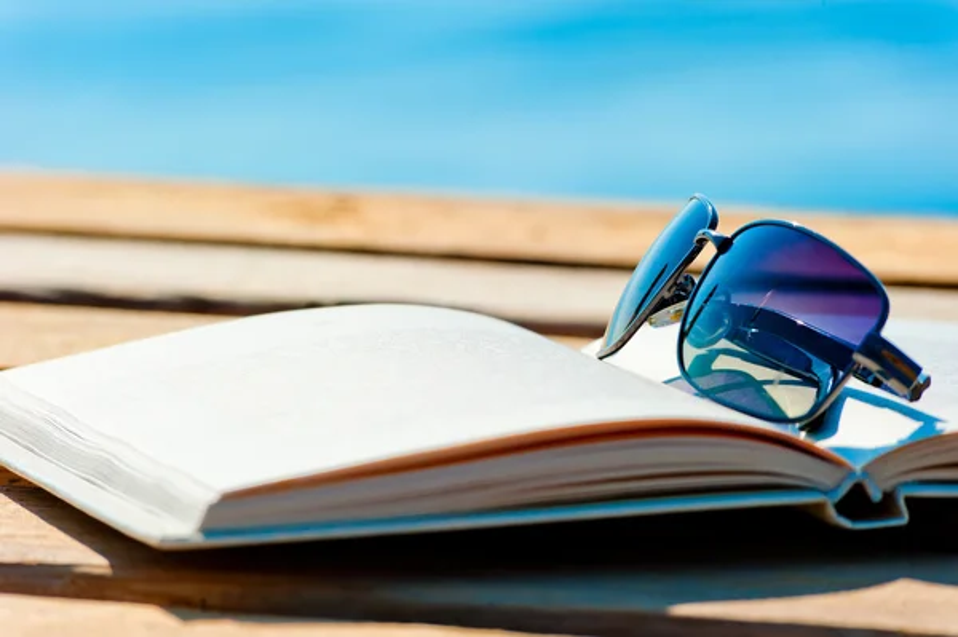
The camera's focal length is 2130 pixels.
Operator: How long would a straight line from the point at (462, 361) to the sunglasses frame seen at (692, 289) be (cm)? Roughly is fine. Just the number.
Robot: 11
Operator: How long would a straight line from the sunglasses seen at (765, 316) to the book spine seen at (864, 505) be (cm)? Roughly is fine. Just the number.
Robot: 7
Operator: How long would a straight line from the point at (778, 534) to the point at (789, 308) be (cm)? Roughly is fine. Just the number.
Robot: 7
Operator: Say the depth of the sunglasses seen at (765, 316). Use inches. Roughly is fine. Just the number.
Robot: 21
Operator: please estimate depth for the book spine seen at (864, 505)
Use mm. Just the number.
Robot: 483
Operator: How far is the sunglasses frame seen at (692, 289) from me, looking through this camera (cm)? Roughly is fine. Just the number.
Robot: 57
